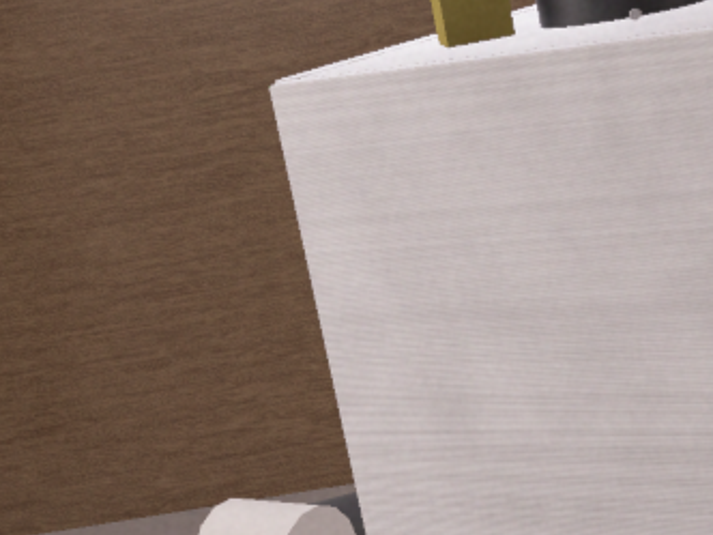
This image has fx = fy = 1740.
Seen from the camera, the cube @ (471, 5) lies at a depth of 874 millimeters.
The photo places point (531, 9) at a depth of 1048 millimeters.
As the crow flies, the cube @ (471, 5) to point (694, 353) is 222 millimeters.
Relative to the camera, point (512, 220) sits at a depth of 797 millimeters.
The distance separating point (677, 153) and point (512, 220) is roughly 91 millimeters.
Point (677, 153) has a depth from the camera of 740 millimeters.
